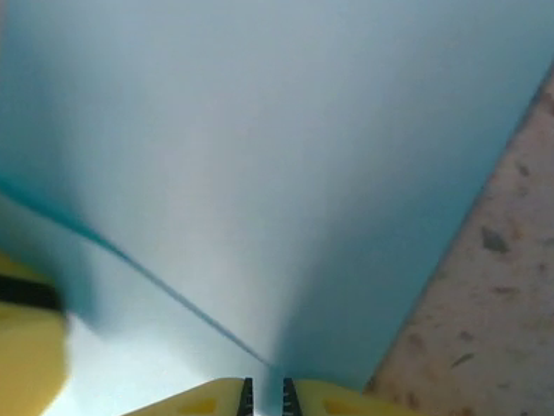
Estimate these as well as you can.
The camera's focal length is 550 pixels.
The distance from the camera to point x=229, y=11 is 86 millimeters.
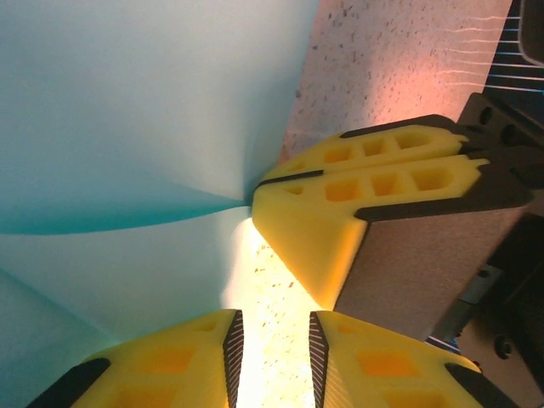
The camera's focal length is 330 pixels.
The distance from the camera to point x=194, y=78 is 81 millimeters.
